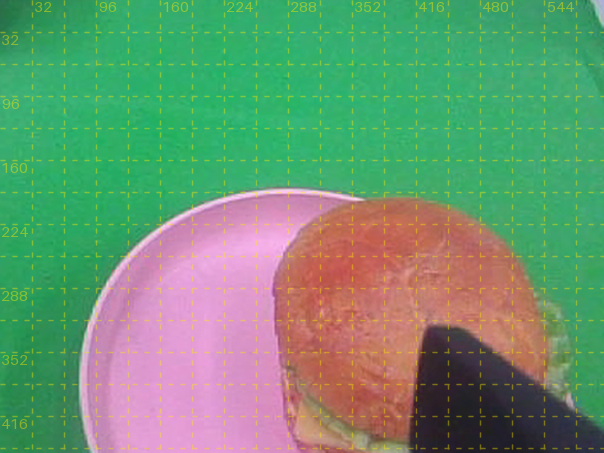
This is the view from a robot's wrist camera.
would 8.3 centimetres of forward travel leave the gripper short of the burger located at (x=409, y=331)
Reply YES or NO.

YES

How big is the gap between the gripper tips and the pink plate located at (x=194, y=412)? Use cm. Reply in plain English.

The gap from the gripper tips to the pink plate located at (x=194, y=412) is around 26.6 centimetres.

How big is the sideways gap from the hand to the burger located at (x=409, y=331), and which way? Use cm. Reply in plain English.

The side offset from the fingertips to the burger located at (x=409, y=331) works out to 8.6 centimetres right.

